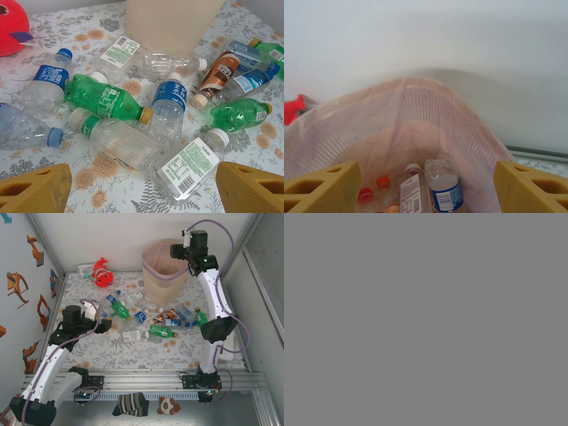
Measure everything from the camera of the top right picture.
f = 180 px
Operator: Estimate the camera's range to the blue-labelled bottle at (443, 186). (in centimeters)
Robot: 29.9 centimeters
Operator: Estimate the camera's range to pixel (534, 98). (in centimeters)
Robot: 35.6 centimeters
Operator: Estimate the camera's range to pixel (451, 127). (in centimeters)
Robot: 28.3 centimeters
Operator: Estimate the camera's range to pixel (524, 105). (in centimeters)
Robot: 37.8 centimeters
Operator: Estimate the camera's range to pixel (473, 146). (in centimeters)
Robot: 24.5 centimeters
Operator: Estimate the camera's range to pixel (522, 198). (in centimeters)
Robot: 6.9 centimeters
